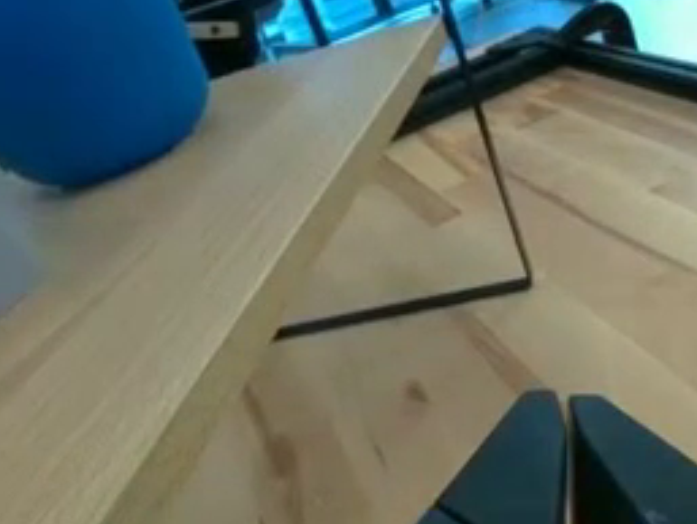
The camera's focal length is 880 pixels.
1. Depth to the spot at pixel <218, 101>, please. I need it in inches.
15.5 in.
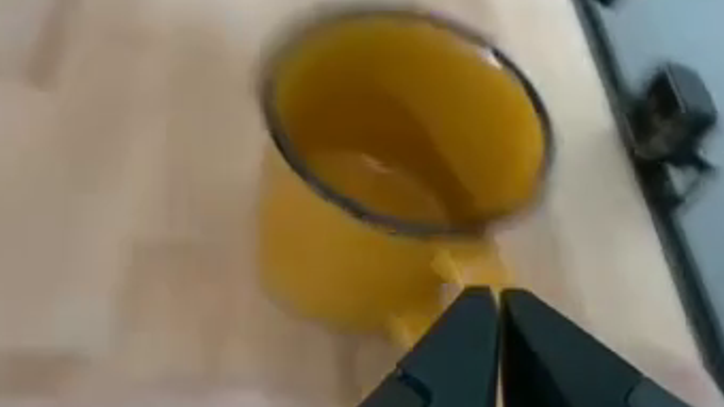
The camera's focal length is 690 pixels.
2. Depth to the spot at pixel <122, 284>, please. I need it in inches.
12.5 in.
